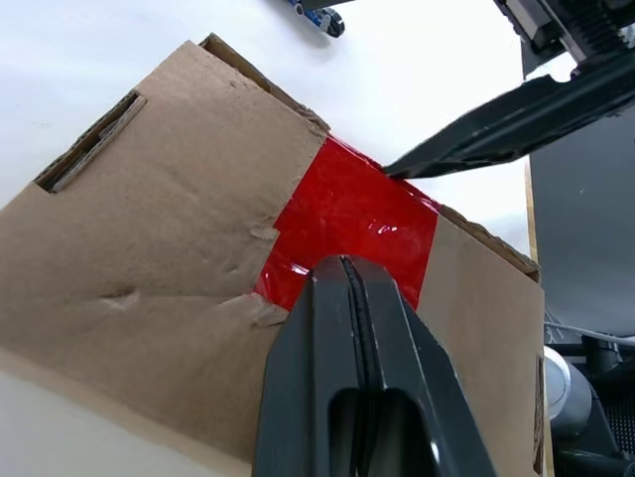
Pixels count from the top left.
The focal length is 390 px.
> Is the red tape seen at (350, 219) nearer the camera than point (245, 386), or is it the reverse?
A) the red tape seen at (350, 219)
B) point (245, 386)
B
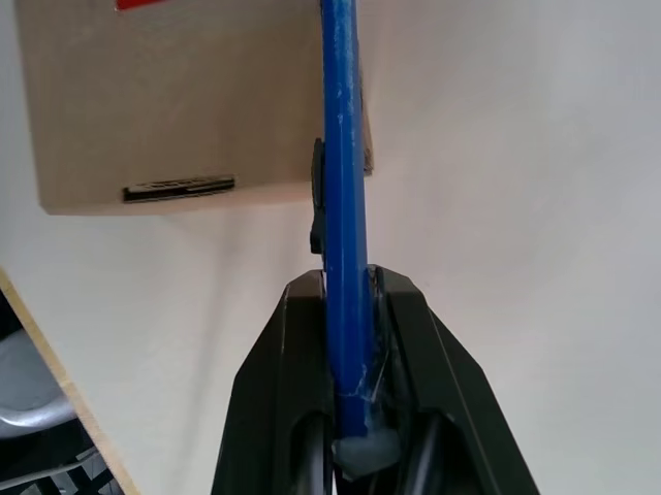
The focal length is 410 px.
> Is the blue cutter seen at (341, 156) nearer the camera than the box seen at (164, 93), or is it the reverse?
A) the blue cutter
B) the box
A
